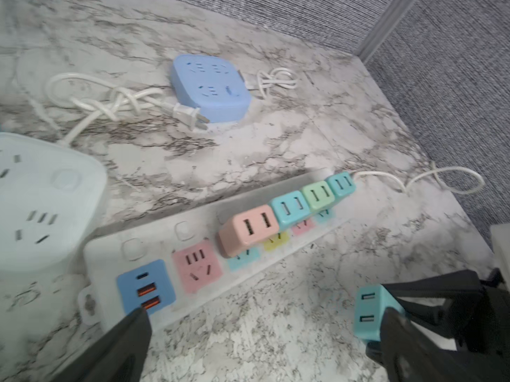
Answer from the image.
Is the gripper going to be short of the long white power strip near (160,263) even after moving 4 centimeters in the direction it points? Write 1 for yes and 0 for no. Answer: 1
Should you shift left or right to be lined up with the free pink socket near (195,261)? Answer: Left.
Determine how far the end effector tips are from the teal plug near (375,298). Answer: 12.1 centimeters.
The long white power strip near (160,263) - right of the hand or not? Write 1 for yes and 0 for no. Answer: 0
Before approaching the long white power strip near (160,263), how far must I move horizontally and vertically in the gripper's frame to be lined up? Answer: Left by 7.9 centimeters / down by 4.8 centimeters.
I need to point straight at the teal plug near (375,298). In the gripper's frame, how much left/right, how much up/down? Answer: Right by 8.6 centimeters / down by 6.2 centimeters.
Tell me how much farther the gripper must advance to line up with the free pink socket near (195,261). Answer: 8.9 centimeters.
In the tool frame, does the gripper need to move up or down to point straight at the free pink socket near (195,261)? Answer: Down.
